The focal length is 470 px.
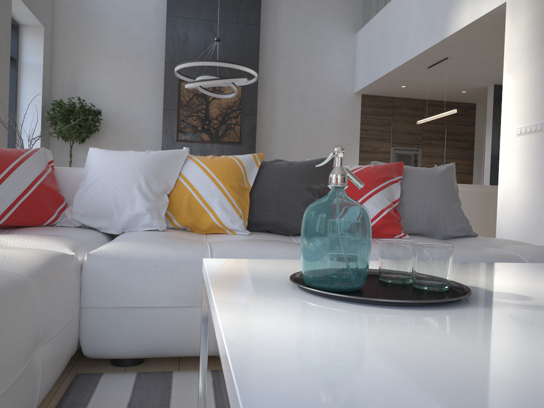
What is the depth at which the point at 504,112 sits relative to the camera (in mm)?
4309

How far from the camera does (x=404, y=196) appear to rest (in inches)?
97.8

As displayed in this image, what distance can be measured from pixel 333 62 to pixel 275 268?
7695 mm

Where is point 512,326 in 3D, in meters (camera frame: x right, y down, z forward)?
(0.33, 0.17, 0.64)

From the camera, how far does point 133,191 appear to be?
213 centimetres

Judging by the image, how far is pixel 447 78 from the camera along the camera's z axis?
280 inches

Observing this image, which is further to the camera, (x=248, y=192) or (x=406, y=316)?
(x=248, y=192)

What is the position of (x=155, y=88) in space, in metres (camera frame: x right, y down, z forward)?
(-1.91, -1.88, 7.72)

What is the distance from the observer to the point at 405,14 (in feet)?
21.0

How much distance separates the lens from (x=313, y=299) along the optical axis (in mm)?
769

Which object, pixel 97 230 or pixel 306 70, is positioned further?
pixel 306 70

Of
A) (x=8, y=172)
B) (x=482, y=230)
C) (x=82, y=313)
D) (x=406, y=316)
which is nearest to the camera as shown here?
(x=406, y=316)

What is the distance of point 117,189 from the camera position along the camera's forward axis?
7.01 ft

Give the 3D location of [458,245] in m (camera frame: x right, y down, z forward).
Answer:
(0.79, 0.18, 2.00)

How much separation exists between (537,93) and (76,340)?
3951 mm

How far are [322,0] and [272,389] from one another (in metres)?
8.67

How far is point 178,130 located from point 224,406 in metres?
6.52

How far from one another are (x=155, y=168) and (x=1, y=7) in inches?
180

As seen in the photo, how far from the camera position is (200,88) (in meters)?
5.84

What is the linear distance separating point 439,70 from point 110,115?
5076 mm

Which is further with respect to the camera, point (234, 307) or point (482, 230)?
point (482, 230)

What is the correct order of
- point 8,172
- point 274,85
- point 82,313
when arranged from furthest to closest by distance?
point 274,85 > point 8,172 > point 82,313

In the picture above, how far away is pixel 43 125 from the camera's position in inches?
280
